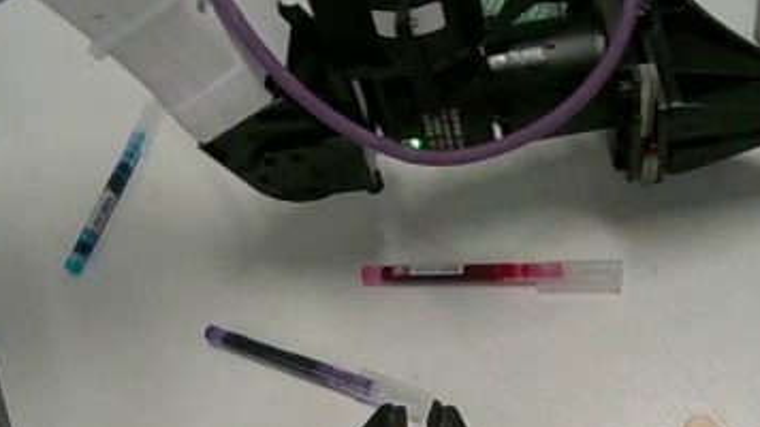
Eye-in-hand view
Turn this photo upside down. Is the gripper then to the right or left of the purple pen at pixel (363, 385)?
left

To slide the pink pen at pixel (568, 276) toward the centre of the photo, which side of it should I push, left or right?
right

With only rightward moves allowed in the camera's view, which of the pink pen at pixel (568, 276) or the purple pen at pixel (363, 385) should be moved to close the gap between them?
the purple pen

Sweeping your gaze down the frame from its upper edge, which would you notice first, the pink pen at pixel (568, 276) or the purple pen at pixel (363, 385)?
the pink pen

